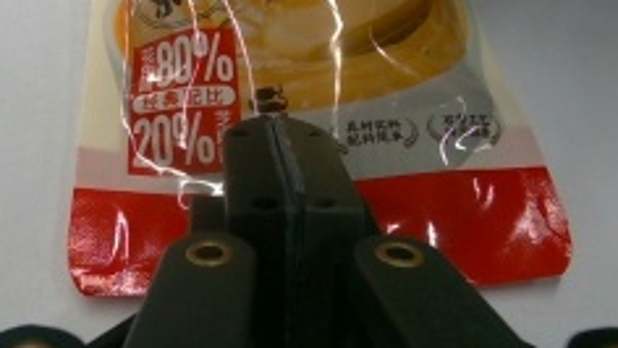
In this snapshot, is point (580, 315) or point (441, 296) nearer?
point (441, 296)

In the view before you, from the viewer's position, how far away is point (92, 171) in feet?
0.355

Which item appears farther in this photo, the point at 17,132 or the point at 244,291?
the point at 17,132

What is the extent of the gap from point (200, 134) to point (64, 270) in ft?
0.120

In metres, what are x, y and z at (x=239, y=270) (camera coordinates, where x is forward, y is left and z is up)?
(0.068, 0.009, -0.012)

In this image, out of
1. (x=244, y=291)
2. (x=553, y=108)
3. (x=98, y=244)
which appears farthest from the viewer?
(x=553, y=108)

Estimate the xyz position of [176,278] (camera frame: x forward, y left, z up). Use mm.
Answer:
(66, 16, -12)

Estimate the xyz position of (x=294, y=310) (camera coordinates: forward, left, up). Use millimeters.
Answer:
(78, 2, -19)

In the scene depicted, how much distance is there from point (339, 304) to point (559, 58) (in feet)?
0.340

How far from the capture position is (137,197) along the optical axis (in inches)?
4.06

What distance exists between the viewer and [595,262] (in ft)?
0.405

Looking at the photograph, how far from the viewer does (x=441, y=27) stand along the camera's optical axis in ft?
0.408

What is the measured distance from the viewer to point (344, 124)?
105mm

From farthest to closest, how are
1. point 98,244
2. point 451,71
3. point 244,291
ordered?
point 451,71
point 98,244
point 244,291

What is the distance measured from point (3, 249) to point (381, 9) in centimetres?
8.9

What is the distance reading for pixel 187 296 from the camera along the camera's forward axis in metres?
0.063

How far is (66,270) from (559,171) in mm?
107

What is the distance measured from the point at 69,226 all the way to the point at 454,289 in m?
0.071

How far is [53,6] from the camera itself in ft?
0.430

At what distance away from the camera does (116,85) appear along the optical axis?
0.388 ft

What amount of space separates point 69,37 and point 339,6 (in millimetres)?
63

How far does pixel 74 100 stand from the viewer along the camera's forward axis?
0.393 feet

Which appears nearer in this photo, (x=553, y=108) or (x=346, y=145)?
(x=346, y=145)
